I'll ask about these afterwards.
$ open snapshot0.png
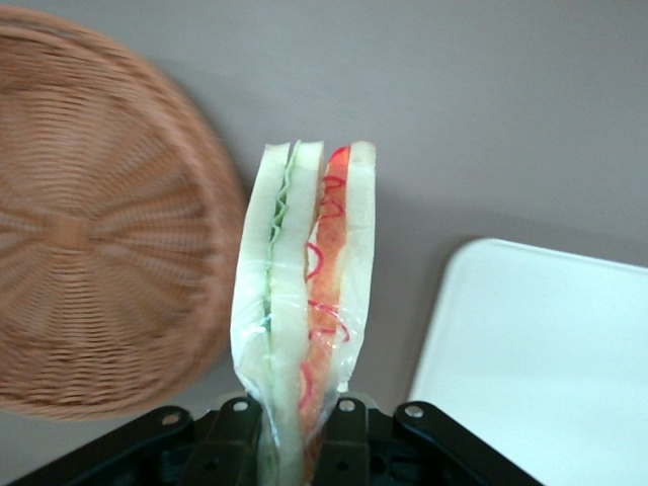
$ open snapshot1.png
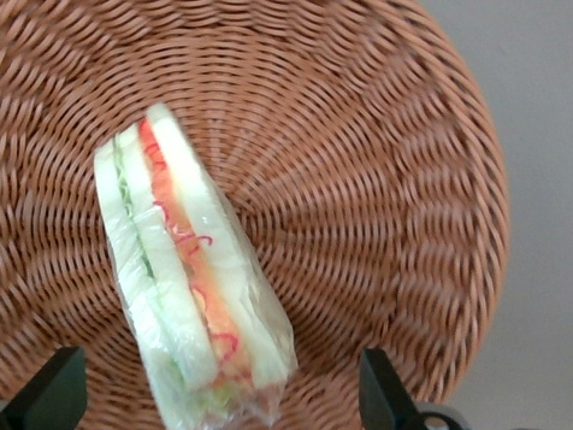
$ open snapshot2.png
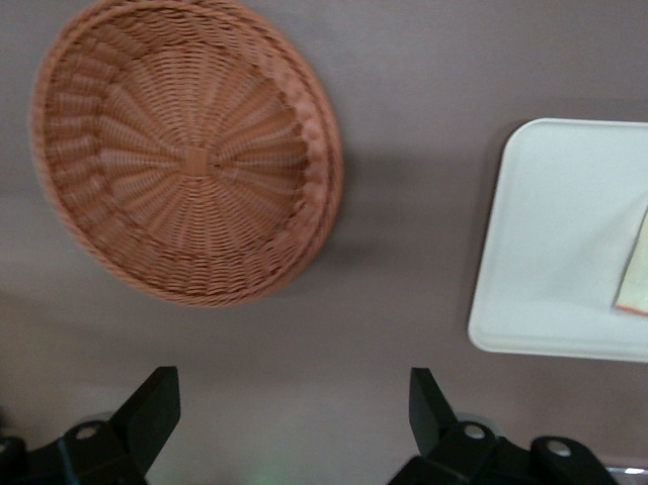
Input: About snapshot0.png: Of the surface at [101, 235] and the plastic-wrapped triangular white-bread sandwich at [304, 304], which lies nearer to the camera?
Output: The plastic-wrapped triangular white-bread sandwich at [304, 304].
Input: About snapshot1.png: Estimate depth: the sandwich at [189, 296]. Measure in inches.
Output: 6.9 inches.
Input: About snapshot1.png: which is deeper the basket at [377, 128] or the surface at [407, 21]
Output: The basket at [377, 128].
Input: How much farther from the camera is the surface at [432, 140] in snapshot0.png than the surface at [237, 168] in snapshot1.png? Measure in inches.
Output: 1.7 inches.
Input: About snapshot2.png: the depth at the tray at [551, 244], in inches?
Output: 16.6 inches.
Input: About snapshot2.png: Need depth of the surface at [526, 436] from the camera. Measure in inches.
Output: 20.7 inches.
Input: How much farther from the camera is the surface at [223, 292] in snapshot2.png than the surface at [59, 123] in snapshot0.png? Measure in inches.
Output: 4.9 inches.
